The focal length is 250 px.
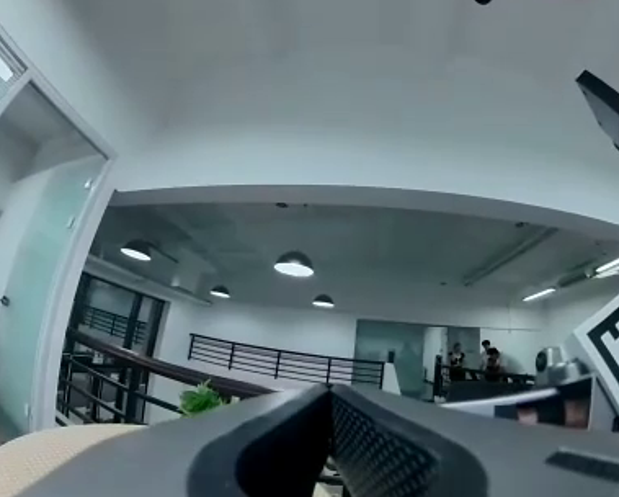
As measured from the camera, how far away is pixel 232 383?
118.3 cm

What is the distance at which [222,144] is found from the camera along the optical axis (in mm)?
1774

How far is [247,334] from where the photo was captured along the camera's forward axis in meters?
7.21

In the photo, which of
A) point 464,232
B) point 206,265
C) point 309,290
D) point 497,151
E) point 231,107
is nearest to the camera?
point 497,151

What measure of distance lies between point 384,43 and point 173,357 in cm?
890.8

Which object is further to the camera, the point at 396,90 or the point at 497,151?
the point at 396,90

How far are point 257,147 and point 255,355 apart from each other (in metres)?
6.83

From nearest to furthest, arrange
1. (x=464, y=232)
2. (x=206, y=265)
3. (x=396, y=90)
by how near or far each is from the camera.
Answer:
(x=396, y=90) → (x=464, y=232) → (x=206, y=265)

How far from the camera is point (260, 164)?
1626 mm

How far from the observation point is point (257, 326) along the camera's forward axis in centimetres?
724.9

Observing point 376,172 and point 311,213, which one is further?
point 311,213

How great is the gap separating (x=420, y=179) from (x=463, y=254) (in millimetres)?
4565

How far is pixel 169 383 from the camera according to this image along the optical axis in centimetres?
624.5

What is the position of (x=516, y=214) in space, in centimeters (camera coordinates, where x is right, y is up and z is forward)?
(137.5, 23.9, 132.7)

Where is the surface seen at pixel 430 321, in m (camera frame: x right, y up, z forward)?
(3.420, -2.053, 6.321)

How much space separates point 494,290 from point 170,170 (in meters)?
8.24

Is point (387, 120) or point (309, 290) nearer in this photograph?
point (387, 120)

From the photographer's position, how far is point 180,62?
2059mm

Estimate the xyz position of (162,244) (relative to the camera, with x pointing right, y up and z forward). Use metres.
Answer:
(-3.263, 0.113, 5.048)

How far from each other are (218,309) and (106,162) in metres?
6.66

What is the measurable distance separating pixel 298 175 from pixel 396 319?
20.046 feet

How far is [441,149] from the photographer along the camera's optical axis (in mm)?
1446

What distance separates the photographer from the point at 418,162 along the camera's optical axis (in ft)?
4.70
